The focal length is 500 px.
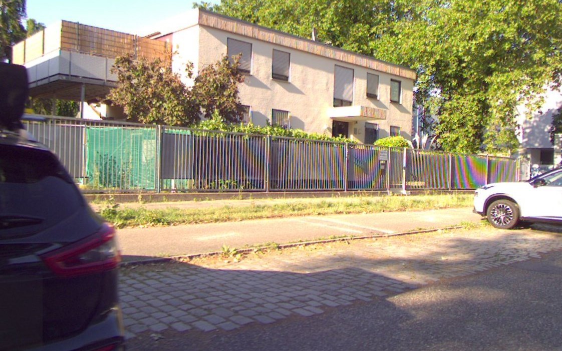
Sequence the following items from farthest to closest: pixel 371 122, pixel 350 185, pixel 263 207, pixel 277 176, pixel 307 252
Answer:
pixel 371 122
pixel 350 185
pixel 277 176
pixel 263 207
pixel 307 252

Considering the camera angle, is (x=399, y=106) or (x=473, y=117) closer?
(x=399, y=106)

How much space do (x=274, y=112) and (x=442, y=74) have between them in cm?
1459

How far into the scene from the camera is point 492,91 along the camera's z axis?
2909cm

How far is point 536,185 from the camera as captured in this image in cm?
1267

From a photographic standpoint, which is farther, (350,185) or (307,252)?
(350,185)

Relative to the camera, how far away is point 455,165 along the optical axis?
25.8 metres

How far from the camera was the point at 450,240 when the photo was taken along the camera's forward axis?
10.2 m

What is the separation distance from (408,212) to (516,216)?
8.89 feet

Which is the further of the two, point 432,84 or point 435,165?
point 432,84

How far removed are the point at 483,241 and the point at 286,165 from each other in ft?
27.0

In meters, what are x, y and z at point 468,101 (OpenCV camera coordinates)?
(11.64, -4.42, 32.13)

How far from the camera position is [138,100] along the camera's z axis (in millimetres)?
16684

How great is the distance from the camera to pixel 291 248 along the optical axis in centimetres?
814

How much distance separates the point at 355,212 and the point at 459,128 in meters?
21.9

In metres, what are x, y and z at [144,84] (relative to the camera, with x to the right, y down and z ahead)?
(-4.90, -3.14, 17.39)

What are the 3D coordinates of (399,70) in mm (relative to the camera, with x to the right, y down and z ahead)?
(7133, -6065, 30632)

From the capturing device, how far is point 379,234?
9995 mm

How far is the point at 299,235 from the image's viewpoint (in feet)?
30.0

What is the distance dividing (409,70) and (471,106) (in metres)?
4.38

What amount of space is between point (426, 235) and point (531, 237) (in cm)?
231

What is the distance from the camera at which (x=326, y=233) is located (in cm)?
945

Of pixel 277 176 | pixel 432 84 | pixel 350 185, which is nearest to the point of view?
pixel 277 176
